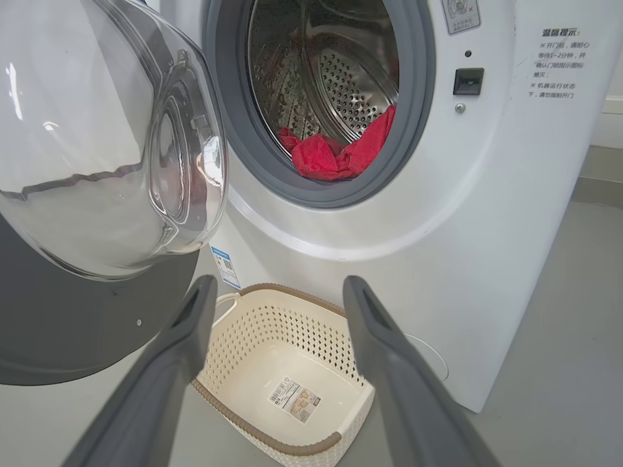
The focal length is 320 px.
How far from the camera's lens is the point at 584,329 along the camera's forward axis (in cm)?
63.1

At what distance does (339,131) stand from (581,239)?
65.1 cm

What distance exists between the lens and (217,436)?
1.630 feet

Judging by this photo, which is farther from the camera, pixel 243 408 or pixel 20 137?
pixel 243 408

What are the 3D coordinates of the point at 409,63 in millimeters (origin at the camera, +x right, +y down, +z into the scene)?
(90, -158, 322)

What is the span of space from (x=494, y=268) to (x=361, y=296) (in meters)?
0.313

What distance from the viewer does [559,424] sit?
1.601ft

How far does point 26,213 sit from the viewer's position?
0.206 m

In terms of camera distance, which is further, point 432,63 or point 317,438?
point 317,438

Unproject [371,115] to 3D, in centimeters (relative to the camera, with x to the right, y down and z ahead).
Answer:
(12.9, -26.2, 75.8)

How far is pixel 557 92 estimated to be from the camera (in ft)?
0.848

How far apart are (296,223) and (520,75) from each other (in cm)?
33.9

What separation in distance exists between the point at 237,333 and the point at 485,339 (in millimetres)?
403

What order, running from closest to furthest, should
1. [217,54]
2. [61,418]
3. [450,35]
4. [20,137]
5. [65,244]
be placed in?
[20,137] → [65,244] → [450,35] → [217,54] → [61,418]

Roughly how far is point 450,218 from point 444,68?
0.464 feet

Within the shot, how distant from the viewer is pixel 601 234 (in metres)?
0.862

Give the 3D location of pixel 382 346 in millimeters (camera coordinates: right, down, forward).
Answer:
(17, 27, 78)

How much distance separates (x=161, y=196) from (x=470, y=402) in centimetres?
50.9

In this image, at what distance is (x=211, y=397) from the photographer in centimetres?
40.6

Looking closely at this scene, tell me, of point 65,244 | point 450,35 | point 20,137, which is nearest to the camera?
point 20,137

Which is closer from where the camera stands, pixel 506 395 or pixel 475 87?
pixel 475 87

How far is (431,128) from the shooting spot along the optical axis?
0.342 metres

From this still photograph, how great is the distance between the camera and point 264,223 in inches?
22.49
